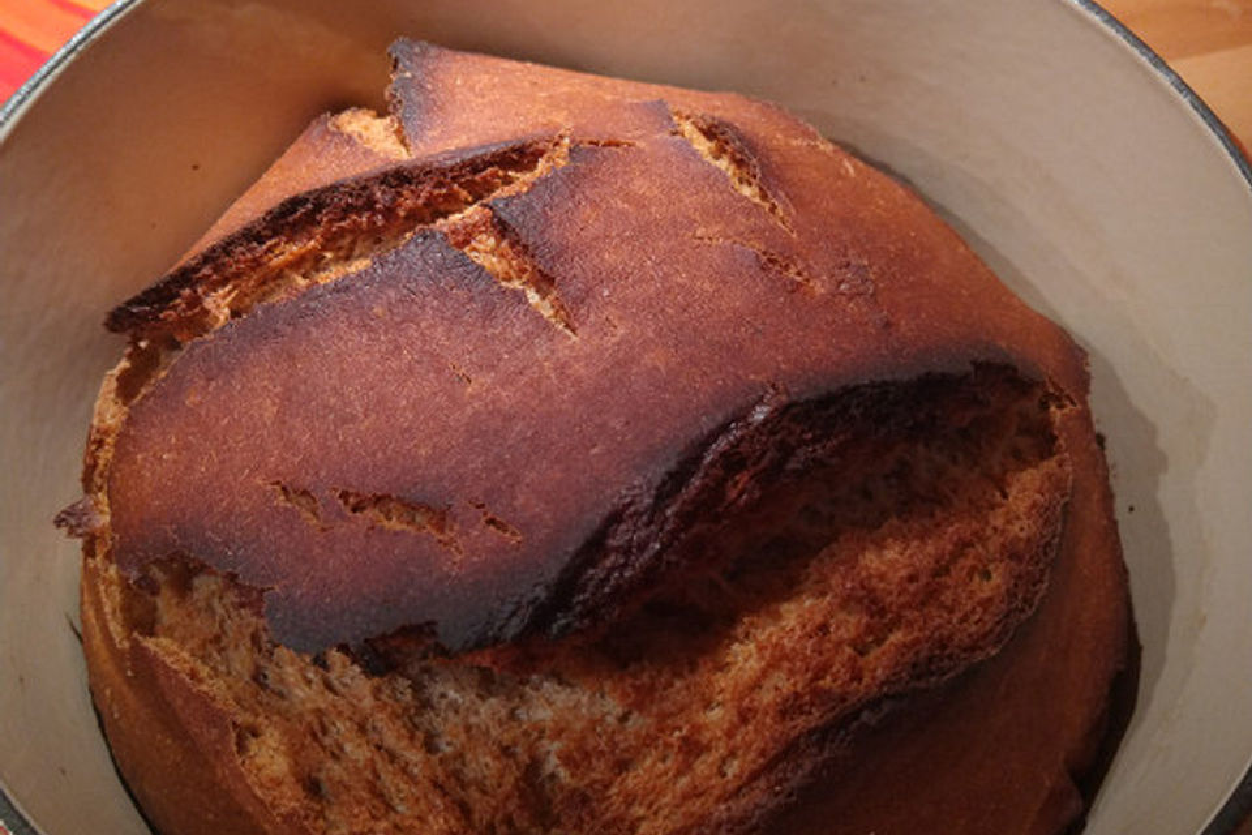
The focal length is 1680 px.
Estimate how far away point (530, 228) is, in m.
0.35
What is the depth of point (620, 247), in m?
0.35
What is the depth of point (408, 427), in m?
0.33
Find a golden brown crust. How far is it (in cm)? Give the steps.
Location: (539, 367)
Endpoints: (115, 510), (950, 230)
Apparent size = sqrt((950 - 115)^2 + (510 - 230)^2) = 881 px
Real size: about 18.0 cm
Depth = focal length * real size / apparent size = 1680 * 18.0 / 881 = 34.3 cm
